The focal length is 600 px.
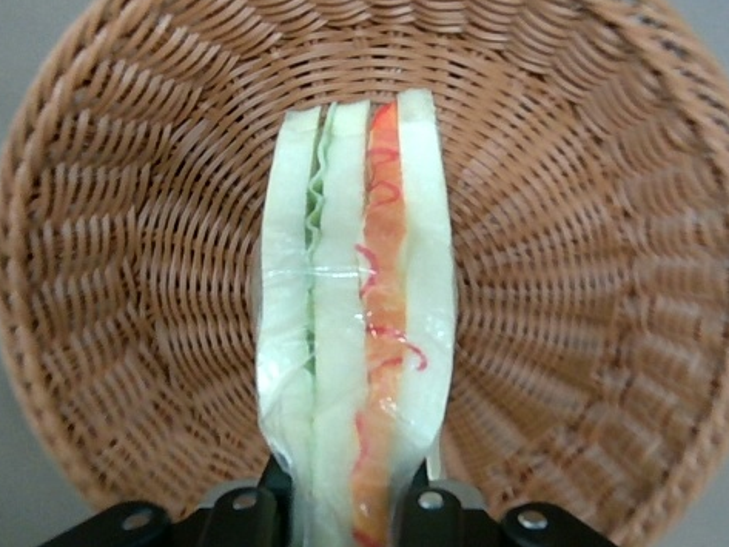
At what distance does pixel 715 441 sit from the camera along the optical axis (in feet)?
0.727

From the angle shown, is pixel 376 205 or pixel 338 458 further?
pixel 376 205

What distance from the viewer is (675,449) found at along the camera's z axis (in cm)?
23.0

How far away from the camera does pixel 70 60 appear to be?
208mm

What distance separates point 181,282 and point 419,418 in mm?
166

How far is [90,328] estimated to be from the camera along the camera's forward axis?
0.853ft

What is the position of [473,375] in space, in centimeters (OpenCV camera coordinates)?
(5.0, 4.6, 27.1)

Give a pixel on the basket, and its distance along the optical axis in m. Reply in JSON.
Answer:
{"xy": [612, 208], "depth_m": 0.246}

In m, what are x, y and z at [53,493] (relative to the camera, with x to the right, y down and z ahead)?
(-0.161, 0.114, 0.321)

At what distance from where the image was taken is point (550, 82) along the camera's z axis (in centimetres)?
23.2

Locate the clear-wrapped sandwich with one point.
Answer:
(353,378)

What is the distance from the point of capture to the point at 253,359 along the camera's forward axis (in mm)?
273

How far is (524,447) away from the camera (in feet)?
0.906

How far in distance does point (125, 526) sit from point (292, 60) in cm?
18.6

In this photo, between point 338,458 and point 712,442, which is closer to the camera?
point 338,458

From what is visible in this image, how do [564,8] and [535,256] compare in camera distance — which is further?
[535,256]

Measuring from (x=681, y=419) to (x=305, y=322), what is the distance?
0.556 ft

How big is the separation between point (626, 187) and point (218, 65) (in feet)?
0.564

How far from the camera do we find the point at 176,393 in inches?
11.25
